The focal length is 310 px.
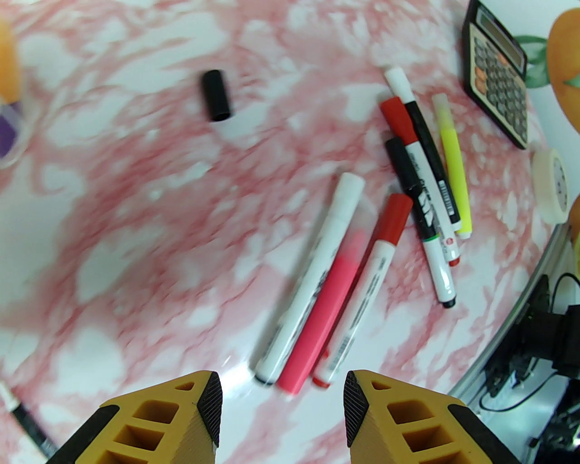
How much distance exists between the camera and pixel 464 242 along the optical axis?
9.68 inches

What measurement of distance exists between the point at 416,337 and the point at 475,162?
0.182 meters

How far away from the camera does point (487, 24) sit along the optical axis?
0.833 ft

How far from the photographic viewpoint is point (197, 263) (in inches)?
6.72

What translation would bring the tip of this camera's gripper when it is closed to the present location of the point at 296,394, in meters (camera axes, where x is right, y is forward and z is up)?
(0.015, 0.081, -0.055)

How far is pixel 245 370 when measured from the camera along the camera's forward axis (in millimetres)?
177

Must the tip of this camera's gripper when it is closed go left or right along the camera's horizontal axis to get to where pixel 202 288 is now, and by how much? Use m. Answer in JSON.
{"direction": "left", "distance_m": 0.040}

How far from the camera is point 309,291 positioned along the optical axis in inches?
7.00

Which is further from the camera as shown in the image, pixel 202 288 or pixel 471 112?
pixel 471 112

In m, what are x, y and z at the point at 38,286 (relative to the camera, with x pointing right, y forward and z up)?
(-0.147, 0.136, -0.032)

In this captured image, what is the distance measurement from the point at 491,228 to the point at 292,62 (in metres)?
0.254

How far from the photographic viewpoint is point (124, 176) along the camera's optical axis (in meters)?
0.157

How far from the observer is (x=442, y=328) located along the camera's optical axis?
0.234 m

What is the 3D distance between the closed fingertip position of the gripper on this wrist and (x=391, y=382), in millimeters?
40

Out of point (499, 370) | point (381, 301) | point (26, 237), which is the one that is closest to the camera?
point (26, 237)

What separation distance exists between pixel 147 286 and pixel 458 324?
0.263 m

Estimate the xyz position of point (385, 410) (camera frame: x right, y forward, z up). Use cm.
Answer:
(2.8, 6.7, -4.7)

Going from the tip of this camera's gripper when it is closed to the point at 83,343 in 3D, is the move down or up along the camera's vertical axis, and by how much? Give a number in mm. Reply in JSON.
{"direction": "down", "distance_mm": 21}

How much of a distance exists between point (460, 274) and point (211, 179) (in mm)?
226

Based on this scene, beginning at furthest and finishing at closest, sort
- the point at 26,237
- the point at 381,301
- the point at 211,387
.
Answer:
the point at 381,301 > the point at 26,237 > the point at 211,387

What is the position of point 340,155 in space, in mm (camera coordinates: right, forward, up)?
(40, 203, 53)

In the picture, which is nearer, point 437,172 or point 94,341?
point 94,341

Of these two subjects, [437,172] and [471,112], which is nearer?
[437,172]

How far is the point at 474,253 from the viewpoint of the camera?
0.251 m

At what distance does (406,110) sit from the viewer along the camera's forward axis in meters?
0.207

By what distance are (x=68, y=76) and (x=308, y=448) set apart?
31.9cm

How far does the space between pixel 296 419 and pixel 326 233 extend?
13.3 centimetres
